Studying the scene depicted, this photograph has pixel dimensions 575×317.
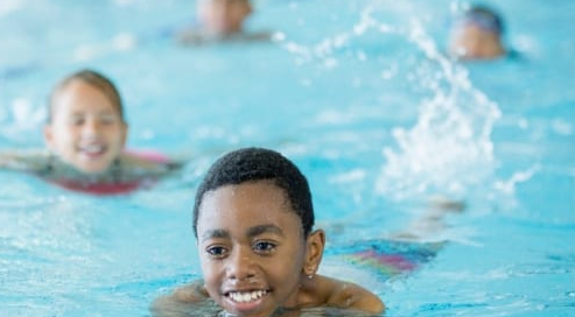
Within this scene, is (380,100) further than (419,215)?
Yes

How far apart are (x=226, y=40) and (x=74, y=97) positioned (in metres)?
4.03

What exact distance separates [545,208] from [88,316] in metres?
2.48

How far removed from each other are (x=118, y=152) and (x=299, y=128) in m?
1.59

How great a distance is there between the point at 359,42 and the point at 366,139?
200 cm

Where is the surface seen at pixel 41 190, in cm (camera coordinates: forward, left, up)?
(524, 117, -15)

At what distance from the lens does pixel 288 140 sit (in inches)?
250

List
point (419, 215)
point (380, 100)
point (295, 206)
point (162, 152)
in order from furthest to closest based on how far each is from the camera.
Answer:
point (380, 100)
point (162, 152)
point (419, 215)
point (295, 206)

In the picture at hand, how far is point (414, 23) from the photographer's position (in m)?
9.36

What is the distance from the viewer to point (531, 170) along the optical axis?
5819 millimetres

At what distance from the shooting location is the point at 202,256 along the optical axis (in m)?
3.27

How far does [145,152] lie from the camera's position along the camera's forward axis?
5900mm

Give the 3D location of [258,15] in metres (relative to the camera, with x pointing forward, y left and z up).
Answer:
(10.59, 0.28, 1.36)

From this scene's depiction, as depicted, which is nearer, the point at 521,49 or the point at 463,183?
the point at 463,183

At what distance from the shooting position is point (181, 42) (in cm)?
915

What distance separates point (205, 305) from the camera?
3551 mm

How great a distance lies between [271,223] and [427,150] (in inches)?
121

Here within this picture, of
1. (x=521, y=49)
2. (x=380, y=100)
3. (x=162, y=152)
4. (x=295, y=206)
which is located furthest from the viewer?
(x=521, y=49)

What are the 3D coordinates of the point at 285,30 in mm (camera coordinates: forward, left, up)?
(9502, 20, 1093)

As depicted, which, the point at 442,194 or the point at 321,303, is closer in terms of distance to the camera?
the point at 321,303

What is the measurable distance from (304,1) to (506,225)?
21.7ft

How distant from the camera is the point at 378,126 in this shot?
6.73 m

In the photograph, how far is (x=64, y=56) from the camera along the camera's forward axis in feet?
29.3
